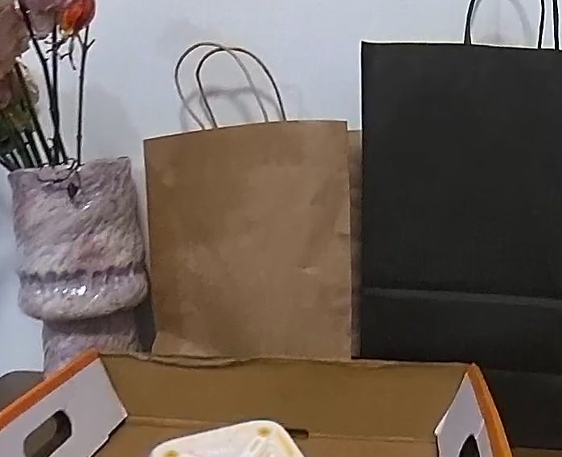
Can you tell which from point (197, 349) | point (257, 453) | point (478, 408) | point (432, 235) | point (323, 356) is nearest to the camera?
point (257, 453)

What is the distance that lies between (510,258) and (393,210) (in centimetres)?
10.0

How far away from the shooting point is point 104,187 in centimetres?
54.1

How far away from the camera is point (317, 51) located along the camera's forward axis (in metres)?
0.579

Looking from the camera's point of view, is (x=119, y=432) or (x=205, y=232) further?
(x=205, y=232)

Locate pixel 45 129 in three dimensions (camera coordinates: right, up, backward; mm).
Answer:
(-247, 115, -604)

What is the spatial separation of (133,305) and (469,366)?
0.318 meters

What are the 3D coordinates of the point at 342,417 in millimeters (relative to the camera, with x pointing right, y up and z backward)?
(52, -155, -476)

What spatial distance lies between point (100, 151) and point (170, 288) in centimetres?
18.3

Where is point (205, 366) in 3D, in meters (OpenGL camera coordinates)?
(-0.064, -0.116, -0.493)

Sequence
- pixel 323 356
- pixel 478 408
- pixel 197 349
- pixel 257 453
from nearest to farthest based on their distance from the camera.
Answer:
1. pixel 257 453
2. pixel 478 408
3. pixel 323 356
4. pixel 197 349

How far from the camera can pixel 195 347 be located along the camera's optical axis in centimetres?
57.3

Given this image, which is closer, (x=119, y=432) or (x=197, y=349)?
(x=119, y=432)

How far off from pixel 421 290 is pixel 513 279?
0.075 metres

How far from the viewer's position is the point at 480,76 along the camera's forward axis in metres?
0.446

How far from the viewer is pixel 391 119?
46.6 centimetres

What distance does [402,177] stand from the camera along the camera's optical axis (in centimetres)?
46.7

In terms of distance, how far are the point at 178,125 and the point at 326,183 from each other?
0.185 metres

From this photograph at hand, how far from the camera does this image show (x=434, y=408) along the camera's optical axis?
0.459m

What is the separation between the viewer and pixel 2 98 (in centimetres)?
47.1

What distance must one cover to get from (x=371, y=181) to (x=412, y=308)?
0.349 ft

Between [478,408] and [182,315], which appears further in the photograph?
[182,315]

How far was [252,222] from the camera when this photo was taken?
0.545 meters
